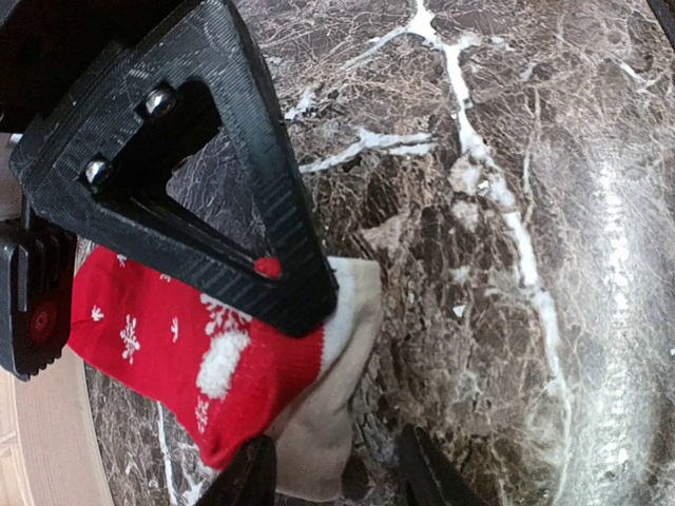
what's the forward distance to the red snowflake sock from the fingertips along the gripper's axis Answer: 5.0 centimeters
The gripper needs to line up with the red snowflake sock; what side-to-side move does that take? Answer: 6.3 centimeters to the left
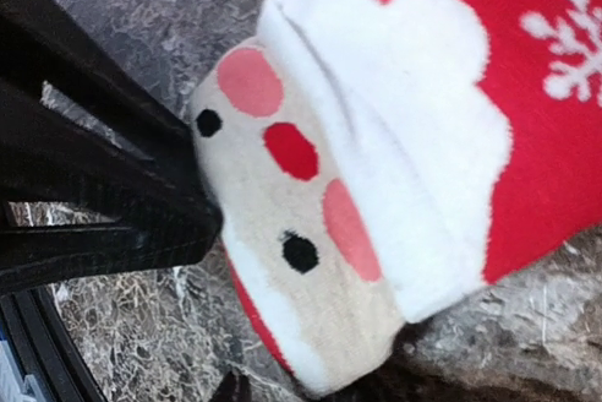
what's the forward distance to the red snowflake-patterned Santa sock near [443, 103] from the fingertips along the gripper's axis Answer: 1.5 centimeters
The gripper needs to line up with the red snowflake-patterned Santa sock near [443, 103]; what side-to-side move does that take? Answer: 2.4 centimeters to the right
